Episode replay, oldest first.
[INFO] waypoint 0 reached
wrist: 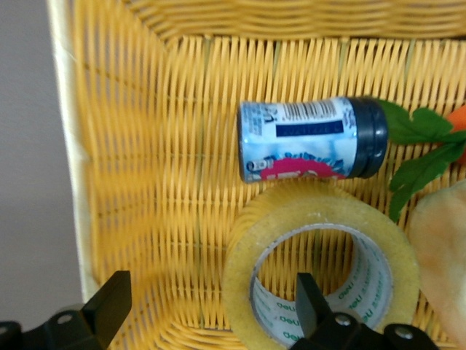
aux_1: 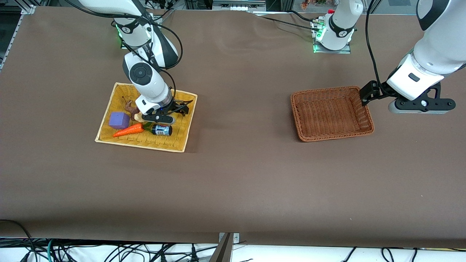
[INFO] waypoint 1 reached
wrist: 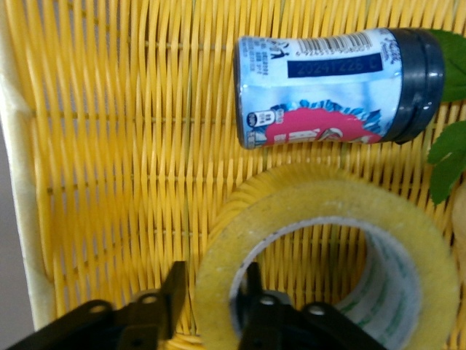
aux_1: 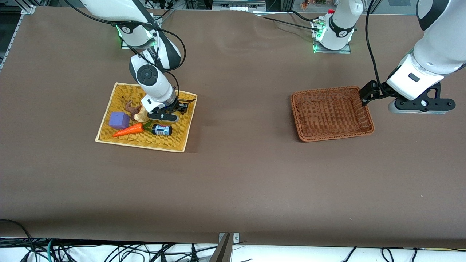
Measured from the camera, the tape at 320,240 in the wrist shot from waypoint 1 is 17.0 cm away.
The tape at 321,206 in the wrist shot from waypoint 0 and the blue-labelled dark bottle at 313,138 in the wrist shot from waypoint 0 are 3.7 cm apart.
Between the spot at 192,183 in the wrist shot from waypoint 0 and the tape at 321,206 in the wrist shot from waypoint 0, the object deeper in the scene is the spot at 192,183 in the wrist shot from waypoint 0.
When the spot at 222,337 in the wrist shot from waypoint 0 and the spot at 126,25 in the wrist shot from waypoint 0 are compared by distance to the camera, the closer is the spot at 126,25 in the wrist shot from waypoint 0.
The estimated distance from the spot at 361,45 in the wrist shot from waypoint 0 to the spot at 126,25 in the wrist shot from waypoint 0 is 14.4 cm.
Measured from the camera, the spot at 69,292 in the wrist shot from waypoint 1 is 13.1 cm away.
